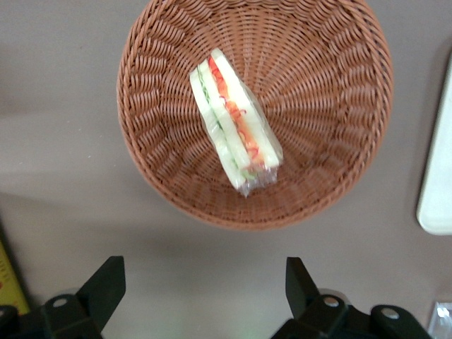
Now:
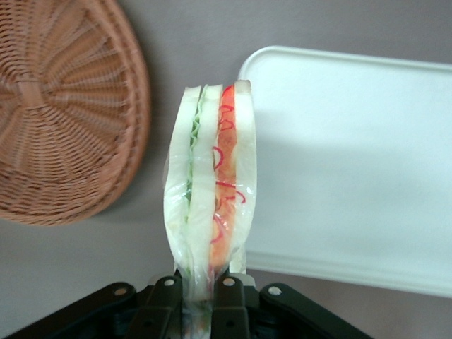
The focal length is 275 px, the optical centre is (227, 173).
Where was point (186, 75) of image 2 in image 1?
[395, 66]
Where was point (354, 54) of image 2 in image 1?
out of view
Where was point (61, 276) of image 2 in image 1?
[255, 272]
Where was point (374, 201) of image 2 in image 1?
out of view
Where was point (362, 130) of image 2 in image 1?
out of view
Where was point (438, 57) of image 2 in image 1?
out of view
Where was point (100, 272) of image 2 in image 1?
hidden
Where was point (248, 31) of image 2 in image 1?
out of view
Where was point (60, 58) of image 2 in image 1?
[279, 72]
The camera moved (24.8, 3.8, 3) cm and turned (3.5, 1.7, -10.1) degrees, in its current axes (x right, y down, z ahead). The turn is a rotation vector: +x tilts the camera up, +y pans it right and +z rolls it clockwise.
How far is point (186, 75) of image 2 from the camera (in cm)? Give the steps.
In image 1: (395, 66)
Lens distortion: small
Corrected for the turn = (395, 66) rotated by (-3.5, -1.7, 10.1) degrees = (395, 116)
Disparity in x = 395 - 186 = 209 px
Pixels from centre = 395 - 227 = 168 px
Depth = (focal length × move right - pixels from centre × move ahead) / disparity = (275 × 24.8 - 168 × 3) / 209 = (6820 - 504) / 209 = 6316 / 209 = 30.2 cm
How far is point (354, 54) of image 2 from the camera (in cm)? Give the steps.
In image 1: out of view, so can't triangulate
Depth by eye ≈ 28.0 cm
